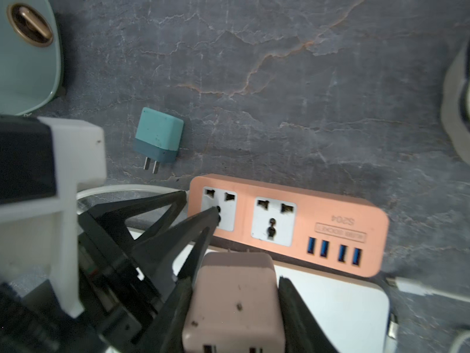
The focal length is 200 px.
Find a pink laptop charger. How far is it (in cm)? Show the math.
Position in the image: (231, 299)
Edge pixels: (190, 302), (279, 302)
Span in pixels = 279 - 190 = 89 px
Physical span: about 3.8 cm
Depth = focal length * physical span / span in pixels = 200 * 3.8 / 89 = 8.5 cm
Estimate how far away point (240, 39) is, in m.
0.19
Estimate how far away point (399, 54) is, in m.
0.15
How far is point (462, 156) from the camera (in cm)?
13.9
